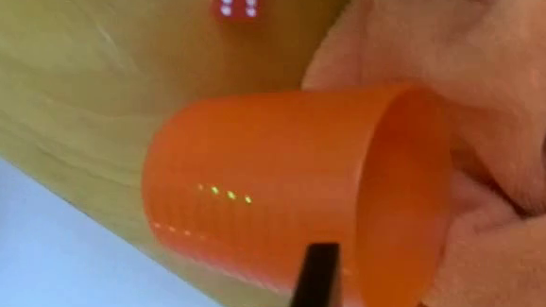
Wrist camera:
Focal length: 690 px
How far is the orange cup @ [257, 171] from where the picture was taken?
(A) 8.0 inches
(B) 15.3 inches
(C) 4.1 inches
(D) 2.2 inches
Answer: A
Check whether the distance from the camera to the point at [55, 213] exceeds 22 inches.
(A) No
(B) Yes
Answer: B
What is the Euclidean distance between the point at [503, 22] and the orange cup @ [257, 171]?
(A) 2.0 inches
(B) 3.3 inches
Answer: B
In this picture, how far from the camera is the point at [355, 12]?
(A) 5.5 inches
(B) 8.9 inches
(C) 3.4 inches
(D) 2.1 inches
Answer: B
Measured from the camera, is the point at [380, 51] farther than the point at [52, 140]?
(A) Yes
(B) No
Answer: B
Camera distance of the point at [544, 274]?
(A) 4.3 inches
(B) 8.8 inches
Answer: B
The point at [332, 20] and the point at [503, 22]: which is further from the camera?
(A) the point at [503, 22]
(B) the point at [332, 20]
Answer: B
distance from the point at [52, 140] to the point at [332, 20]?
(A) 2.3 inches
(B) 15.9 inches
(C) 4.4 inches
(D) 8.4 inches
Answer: C
